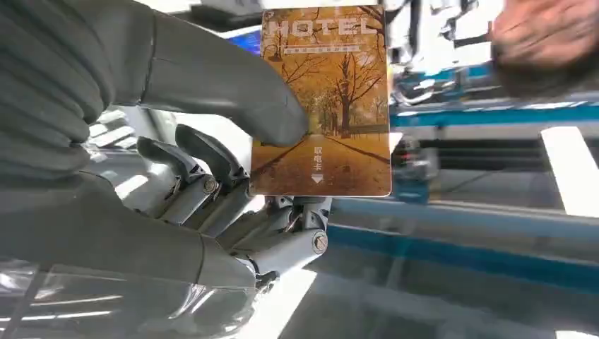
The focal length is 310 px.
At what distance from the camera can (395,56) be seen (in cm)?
171.2

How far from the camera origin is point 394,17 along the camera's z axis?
1.562 metres

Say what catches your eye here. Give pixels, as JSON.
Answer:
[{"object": "autumn-tree hotel card", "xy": [321, 99]}]

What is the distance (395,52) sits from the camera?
1.703m
